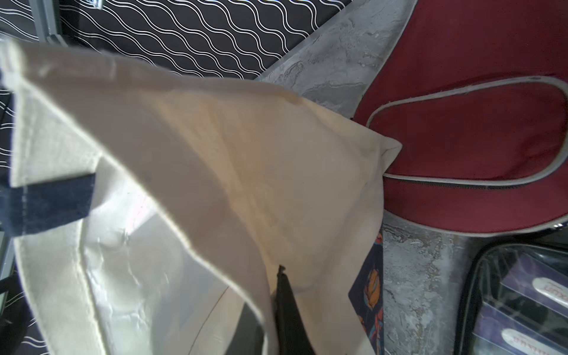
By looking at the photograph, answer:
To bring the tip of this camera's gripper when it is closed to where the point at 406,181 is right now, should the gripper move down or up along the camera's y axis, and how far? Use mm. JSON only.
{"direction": "up", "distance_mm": 44}

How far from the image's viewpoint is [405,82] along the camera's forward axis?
22.7 cm

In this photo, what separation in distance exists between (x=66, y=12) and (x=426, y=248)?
72.9cm

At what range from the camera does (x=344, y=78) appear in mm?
331

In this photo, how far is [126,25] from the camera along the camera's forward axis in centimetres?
42.5

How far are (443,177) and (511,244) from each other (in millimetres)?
66

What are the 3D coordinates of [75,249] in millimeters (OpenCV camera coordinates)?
(-149, 52, 146)

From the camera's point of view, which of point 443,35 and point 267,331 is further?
point 443,35

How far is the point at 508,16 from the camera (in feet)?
0.59

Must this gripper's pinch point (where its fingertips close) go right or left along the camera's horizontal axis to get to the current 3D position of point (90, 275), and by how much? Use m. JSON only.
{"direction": "left", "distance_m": 0.146}

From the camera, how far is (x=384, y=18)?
296mm

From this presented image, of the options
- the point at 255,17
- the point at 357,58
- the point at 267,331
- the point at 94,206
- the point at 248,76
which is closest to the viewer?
the point at 267,331

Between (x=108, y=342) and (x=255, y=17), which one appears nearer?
(x=108, y=342)

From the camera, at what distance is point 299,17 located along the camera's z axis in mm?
398

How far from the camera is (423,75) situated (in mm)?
215

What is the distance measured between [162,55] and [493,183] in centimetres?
63.7

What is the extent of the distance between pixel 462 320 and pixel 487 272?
0.04 m

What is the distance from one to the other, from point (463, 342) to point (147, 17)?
0.65m

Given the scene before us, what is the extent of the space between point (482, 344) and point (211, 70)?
25.33 inches

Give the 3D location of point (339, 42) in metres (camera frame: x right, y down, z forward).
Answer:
(0.110, -0.217, 0.350)

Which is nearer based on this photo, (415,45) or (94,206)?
(94,206)

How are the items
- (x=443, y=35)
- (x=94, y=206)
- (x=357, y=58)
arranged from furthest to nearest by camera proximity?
(x=357, y=58) > (x=443, y=35) > (x=94, y=206)

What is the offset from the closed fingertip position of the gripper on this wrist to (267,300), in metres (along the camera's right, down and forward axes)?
(-0.004, -0.008, -0.023)

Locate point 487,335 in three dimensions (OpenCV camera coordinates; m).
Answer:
(0.167, 0.119, 0.158)

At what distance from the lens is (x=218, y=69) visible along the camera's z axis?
0.53 meters

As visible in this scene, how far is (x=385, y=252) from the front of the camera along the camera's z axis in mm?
248

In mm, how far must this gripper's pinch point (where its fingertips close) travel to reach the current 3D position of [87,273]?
161
